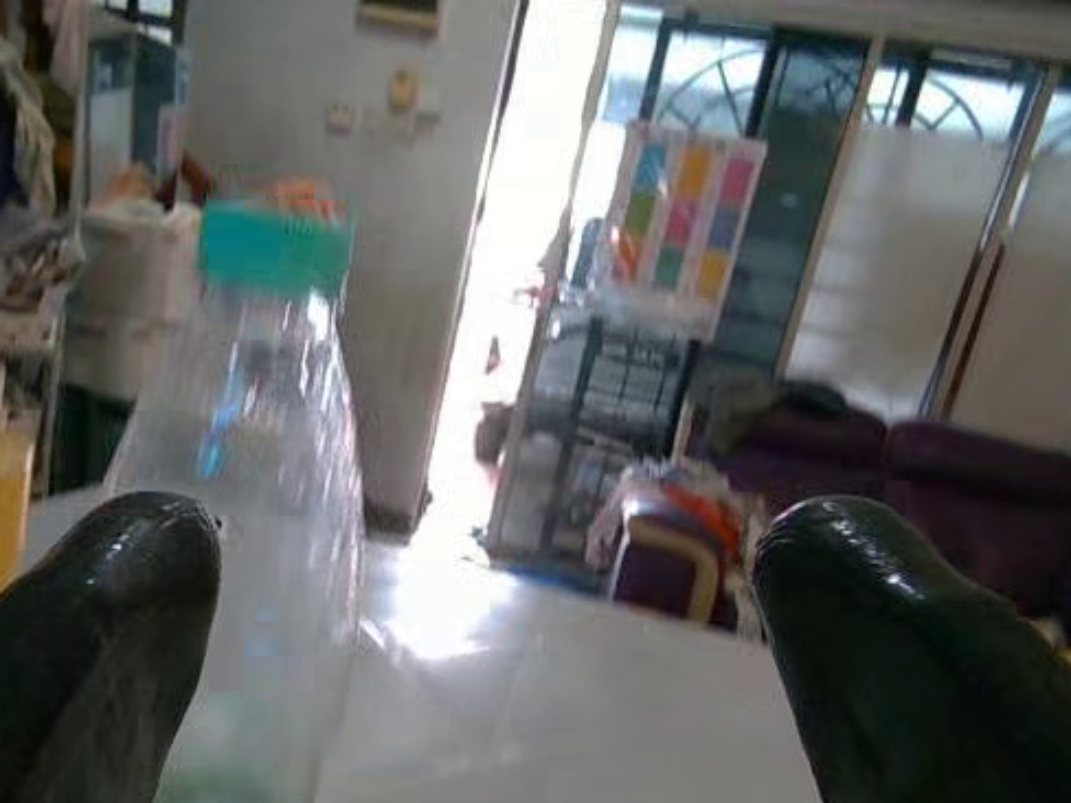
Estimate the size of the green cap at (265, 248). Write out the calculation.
Physical span ≈ 3.1 cm
Edges: (202, 235), (348, 265)
Span in the image = √((348 - 202)² + (265 - 235)²) = 149 px
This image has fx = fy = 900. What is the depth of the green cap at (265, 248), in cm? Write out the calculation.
Distance = focal length × physical span / span in the image = 900 × 3.1 / 149 = 18.7 cm
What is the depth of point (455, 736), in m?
0.431
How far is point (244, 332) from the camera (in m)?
0.184
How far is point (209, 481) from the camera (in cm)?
18.1
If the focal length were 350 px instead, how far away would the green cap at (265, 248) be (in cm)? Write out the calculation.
Distance = focal length × physical span / span in the image = 350 × 3.1 / 149 = 7.3 cm
